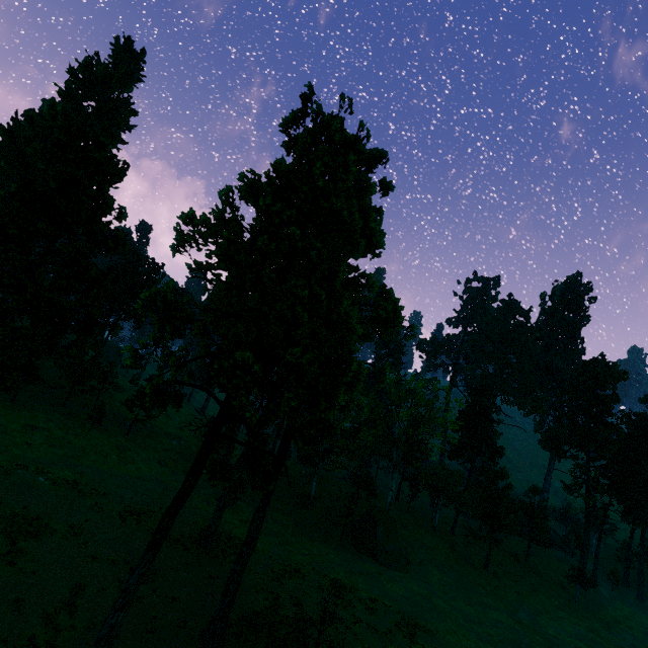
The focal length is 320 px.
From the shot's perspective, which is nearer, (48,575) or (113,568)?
(48,575)

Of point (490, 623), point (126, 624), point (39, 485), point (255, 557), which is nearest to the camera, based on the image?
point (126, 624)

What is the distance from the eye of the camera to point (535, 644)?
108 feet

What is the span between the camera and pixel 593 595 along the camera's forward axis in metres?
48.0

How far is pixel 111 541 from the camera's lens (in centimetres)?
2447

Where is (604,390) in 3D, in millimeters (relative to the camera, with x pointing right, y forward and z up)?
(47668, 54969, -11251)

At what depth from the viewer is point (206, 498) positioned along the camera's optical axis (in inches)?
1495

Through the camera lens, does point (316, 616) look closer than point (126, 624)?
No

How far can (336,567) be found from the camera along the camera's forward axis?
111 ft

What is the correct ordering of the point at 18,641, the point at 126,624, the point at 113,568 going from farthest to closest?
1. the point at 113,568
2. the point at 126,624
3. the point at 18,641

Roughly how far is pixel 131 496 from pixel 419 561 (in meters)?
36.3

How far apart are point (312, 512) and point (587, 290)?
7969cm

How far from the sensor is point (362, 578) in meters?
33.5

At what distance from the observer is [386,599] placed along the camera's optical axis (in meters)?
31.0

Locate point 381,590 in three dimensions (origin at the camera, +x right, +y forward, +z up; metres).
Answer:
(5.72, 32.38, -26.66)

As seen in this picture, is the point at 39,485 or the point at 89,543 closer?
the point at 89,543

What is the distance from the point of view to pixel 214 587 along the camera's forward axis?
79.9 ft

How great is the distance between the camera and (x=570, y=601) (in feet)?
146

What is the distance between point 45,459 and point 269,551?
2344cm

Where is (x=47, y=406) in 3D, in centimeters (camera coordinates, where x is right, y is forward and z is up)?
(-3333, 3900, -993)

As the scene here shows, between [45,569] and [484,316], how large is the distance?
254ft

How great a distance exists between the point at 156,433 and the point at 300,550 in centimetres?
2795

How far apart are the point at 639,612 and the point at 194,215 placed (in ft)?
262
